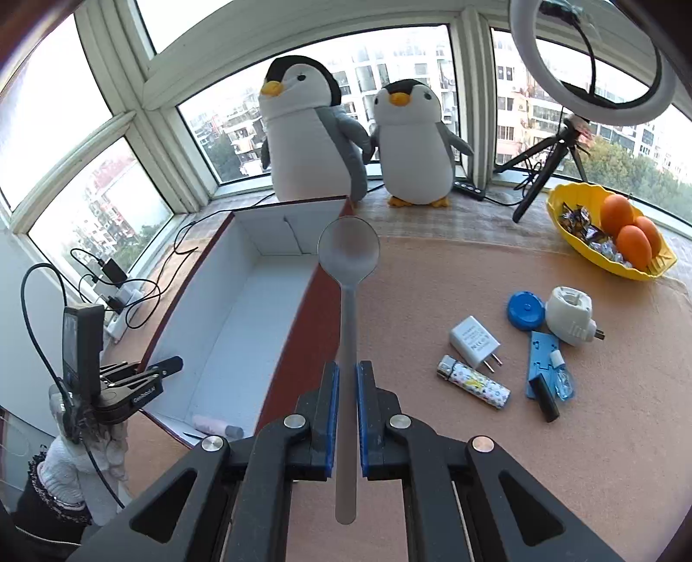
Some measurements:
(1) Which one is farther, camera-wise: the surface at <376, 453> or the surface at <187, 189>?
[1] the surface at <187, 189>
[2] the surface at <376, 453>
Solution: [1] the surface at <187, 189>
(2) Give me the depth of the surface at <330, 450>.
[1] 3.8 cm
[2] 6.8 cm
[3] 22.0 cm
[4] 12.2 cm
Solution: [2] 6.8 cm
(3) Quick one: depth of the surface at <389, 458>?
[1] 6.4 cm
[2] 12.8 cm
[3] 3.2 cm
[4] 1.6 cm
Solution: [1] 6.4 cm
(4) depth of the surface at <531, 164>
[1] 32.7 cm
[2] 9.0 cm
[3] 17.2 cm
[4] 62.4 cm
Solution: [1] 32.7 cm
